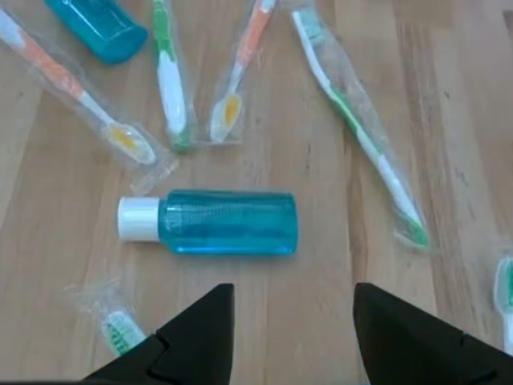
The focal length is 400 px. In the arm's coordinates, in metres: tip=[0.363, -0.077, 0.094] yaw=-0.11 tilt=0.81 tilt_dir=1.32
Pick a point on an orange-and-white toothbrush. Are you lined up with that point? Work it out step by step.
Orange-and-white toothbrush: at (225, 112)
Where the gripper would land if lowered vertically: (247, 351)
Offset right in the image ≈ -0.017 m
Offset up in the image ≈ 0.142 m
Image right, in the arm's axes = (cos(yaw), sin(yaw)) = (cos(-0.11), sin(-0.11)) = (0.994, -0.110)
Image up, in the arm's axes = (-sin(yaw), cos(yaw)) = (0.110, 0.994)
Move = offset right · image right + offset up · image up = -0.017 · (0.994, -0.110) + 0.142 · (0.110, 0.994) = (-0.001, 0.143) m
New position = tip + move = (0.363, -0.077) + (-0.001, 0.143) = (0.362, 0.066) m
Length of the move = √((-0.001)² + 0.143²) = 0.143 m
Lined up (within 0.02 m)? 0.143 ≥ 0.02, so no
